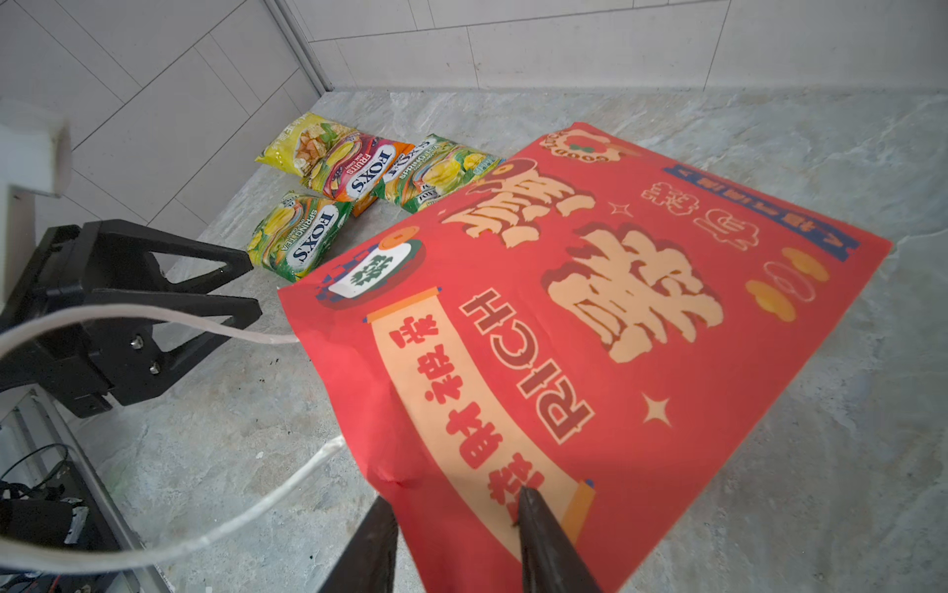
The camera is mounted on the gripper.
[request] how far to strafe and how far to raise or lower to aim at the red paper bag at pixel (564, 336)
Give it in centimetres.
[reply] right by 4 cm / up by 2 cm
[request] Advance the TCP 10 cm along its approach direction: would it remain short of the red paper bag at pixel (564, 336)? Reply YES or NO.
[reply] NO
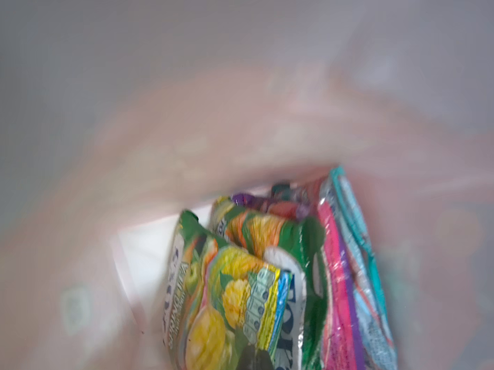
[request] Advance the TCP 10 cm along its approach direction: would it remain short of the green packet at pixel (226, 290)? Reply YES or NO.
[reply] NO
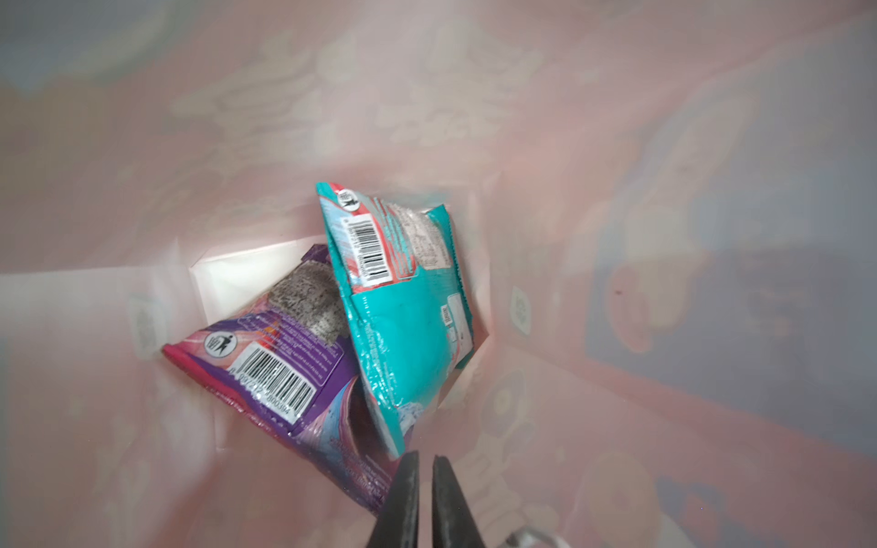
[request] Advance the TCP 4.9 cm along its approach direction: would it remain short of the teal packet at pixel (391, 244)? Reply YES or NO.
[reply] YES
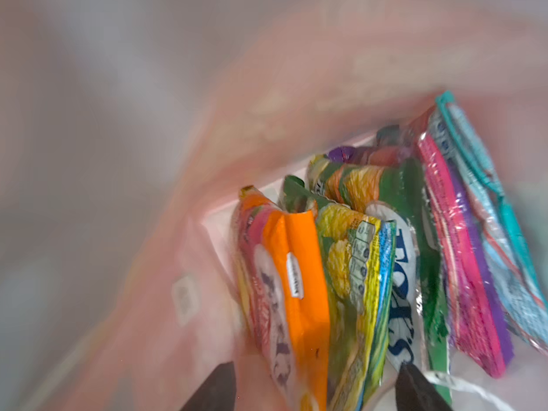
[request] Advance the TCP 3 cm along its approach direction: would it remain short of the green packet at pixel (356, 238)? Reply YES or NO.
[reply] YES
